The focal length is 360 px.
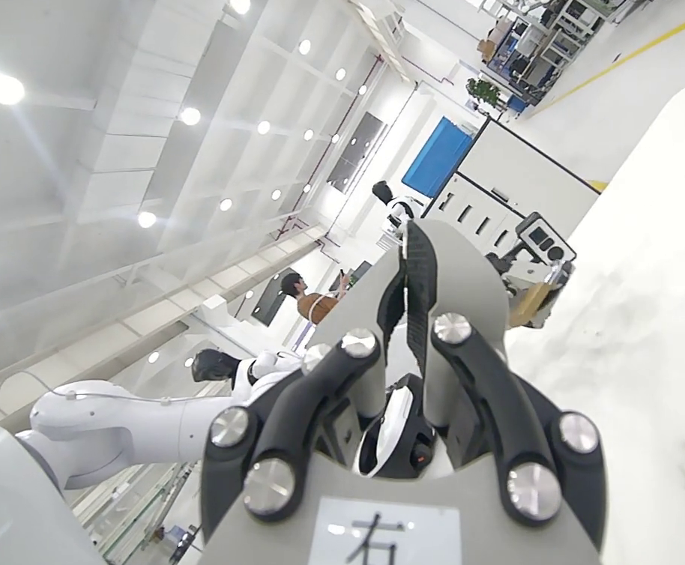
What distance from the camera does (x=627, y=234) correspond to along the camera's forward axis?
38.6 centimetres

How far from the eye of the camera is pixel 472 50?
4.788 meters

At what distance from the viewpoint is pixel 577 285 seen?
0.443 metres

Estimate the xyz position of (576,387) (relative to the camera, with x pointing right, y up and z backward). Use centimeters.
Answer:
(24.0, -10.9, -34.9)

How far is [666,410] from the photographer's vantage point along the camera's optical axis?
0.774ft

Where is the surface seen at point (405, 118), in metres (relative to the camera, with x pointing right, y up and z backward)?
(1.169, 3.009, -6.208)

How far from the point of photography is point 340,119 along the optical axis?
6.546 m

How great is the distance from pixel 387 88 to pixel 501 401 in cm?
719.7

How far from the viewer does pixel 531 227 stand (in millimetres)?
371

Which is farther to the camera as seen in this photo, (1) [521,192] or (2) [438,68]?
(2) [438,68]

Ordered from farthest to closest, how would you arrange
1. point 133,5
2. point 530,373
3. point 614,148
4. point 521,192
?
point 133,5 → point 614,148 → point 521,192 → point 530,373

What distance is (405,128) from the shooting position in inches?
245.56

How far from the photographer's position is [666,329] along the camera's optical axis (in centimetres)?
26.9

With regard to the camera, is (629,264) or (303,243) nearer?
(629,264)

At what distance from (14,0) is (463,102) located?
19.180 ft

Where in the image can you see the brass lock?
[530, 304]

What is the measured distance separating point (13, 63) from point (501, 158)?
3.846 metres

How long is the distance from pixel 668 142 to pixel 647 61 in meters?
3.362
